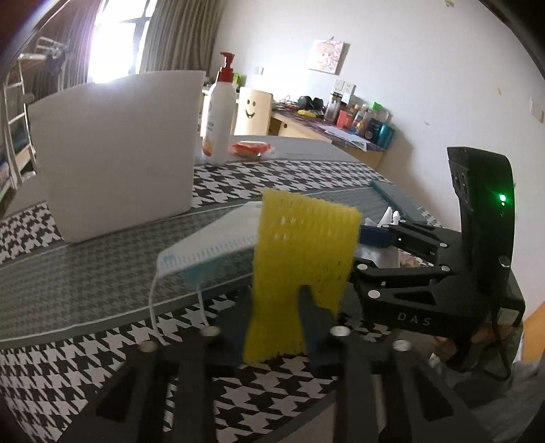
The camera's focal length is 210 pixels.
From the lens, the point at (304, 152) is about 498 mm away.
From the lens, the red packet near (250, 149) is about 378 mm away.
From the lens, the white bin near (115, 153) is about 134 mm away.
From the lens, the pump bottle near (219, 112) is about 277 mm away.
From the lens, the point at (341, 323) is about 171 mm away.
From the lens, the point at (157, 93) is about 123 mm away.
